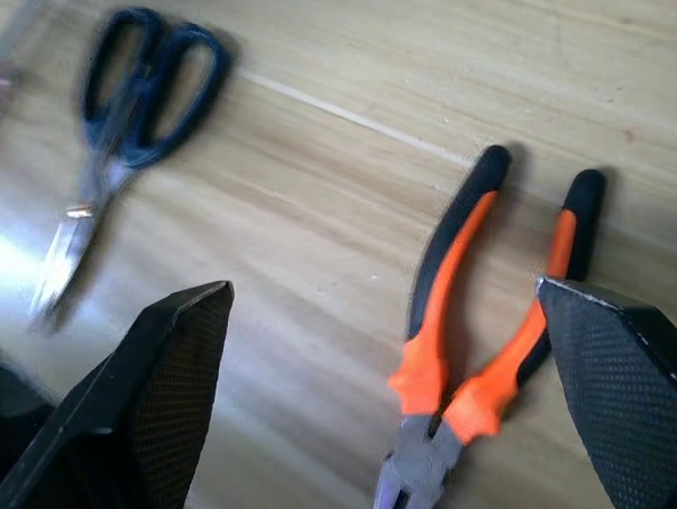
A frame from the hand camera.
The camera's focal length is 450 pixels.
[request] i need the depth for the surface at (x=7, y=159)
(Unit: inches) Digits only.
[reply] 10.0
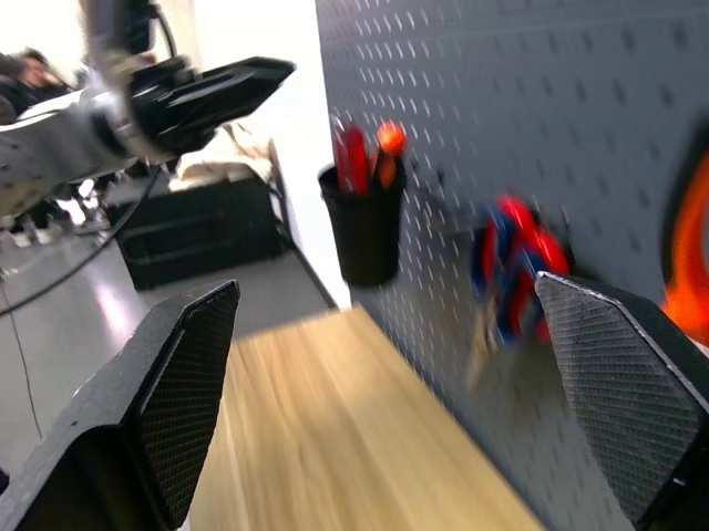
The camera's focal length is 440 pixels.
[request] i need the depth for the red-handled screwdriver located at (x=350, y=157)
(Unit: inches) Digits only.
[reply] 15.6
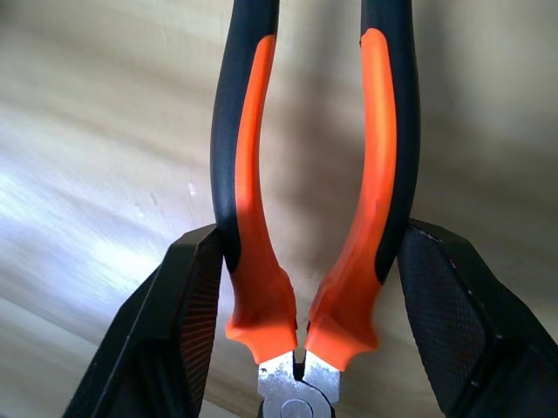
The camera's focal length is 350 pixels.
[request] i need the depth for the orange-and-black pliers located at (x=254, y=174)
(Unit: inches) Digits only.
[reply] 3.4
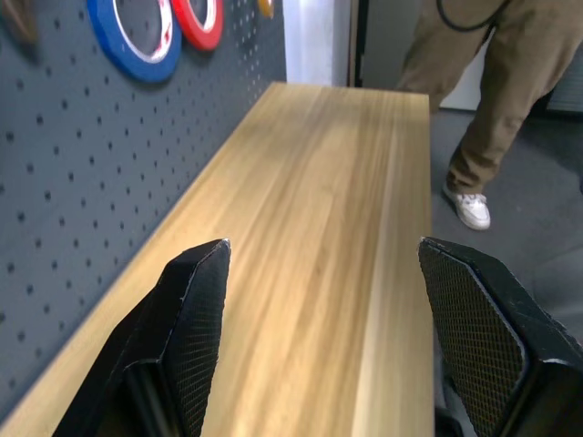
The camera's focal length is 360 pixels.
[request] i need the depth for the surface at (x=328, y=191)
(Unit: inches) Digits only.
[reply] 16.7
